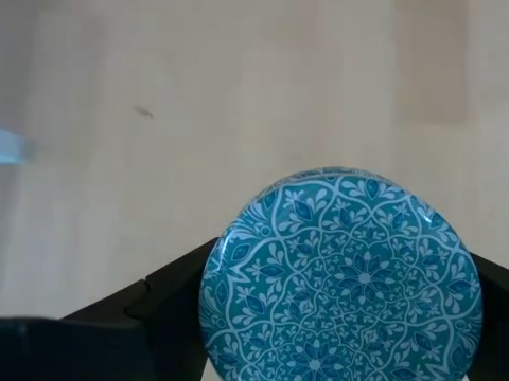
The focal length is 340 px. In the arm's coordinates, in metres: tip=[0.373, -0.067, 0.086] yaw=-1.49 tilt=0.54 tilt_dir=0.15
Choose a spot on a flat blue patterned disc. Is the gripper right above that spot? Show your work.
Flat blue patterned disc: at (340, 277)
Spot straight below the gripper: (327, 254)
Gap right in the picture ≈ 0.001 m
Gap up in the picture ≈ -0.005 m
Picture right, in the arm's axes = (cos(yaw), sin(yaw)) = (cos(-1.49), sin(-1.49)) = (0.081, -0.997)
Picture up, in the arm's axes = (-sin(yaw), cos(yaw)) = (0.997, 0.081)
Move = gap right · picture right + gap up · picture up = 0.001 · (0.081, -0.997) + (-0.005) · (0.997, 0.081) = (-0.005, -0.001) m
New position = tip + move = (0.373, -0.067) + (-0.005, -0.001) = (0.368, -0.068) m
Length of the move = √((-0.005)² + (-0.001)²) = 0.005 m
Lined up (within 0.02 m)? 0.005 < 0.02, so yes
